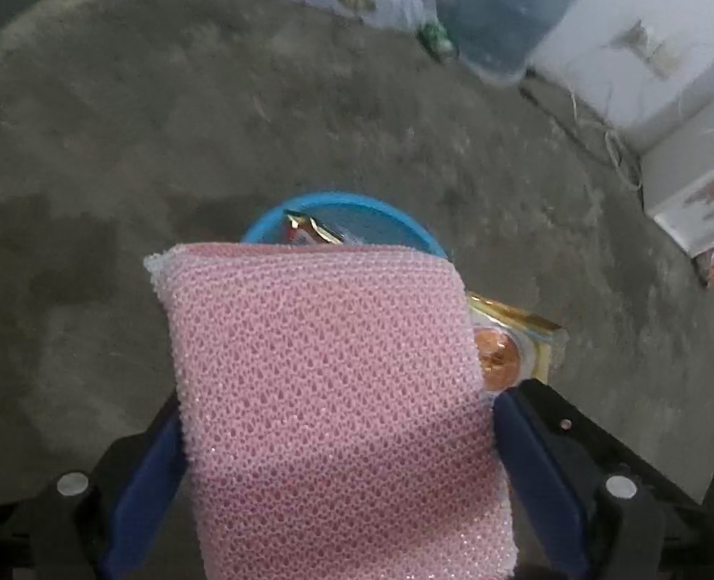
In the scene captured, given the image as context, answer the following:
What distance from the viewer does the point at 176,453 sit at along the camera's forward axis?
0.094 m

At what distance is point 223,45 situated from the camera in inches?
29.15

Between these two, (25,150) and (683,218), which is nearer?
(25,150)

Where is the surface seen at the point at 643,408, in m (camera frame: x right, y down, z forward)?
(0.613, 0.253, 0.788)

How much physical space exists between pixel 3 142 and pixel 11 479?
0.526 metres

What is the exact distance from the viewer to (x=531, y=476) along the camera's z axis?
8.7cm

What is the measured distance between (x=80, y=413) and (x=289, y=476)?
20.16 inches

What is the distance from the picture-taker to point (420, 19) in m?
0.881

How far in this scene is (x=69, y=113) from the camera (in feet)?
1.937

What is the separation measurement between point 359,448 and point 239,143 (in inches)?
26.12

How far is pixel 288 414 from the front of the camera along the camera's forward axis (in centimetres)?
10.2

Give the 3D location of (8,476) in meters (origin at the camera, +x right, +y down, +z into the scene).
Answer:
(-0.442, 0.243, 0.403)

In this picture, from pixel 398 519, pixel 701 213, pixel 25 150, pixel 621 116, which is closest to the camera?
pixel 398 519

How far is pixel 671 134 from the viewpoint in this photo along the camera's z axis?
3.263 feet

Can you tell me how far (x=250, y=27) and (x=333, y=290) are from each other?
87.8 centimetres

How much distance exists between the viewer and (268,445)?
3.85 inches

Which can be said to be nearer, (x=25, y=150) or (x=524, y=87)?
(x=25, y=150)
